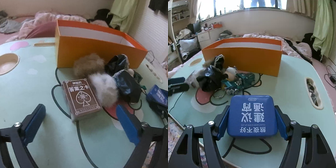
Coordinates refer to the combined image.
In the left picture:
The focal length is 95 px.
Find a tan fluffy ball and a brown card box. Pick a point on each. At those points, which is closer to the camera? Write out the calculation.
Tan fluffy ball: pixel (88, 66), depth ≈ 14.2 cm
Brown card box: pixel (82, 98), depth ≈ 11.6 cm
Compare the depths: 11.6 < 14.2
Closer: brown card box
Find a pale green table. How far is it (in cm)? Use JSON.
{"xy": [20, 91], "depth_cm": 12.2}
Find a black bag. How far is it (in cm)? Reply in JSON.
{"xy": [126, 85], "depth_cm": 12.4}
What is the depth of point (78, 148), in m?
0.09
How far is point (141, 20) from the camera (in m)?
0.71
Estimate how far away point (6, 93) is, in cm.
11.1
